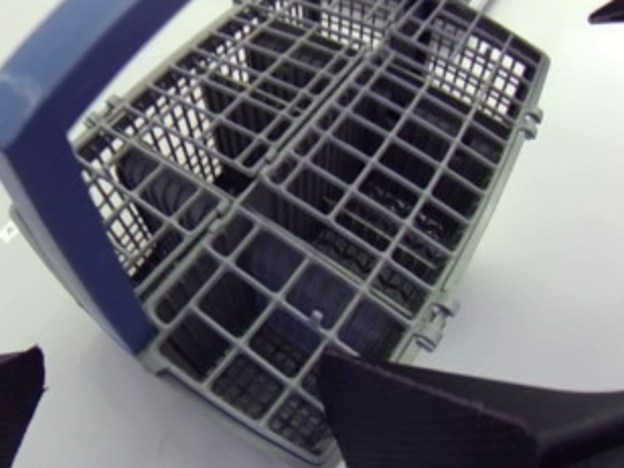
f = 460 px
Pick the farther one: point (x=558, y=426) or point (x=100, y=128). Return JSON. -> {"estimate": "point (x=100, y=128)"}
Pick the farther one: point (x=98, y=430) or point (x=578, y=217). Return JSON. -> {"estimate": "point (x=578, y=217)"}
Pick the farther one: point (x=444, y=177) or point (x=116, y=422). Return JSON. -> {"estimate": "point (x=116, y=422)"}
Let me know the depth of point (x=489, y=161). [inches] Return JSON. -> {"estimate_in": 6.7}
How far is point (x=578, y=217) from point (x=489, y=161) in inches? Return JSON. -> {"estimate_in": 7.2}
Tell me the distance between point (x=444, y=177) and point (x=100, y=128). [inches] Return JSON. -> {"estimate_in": 5.4}
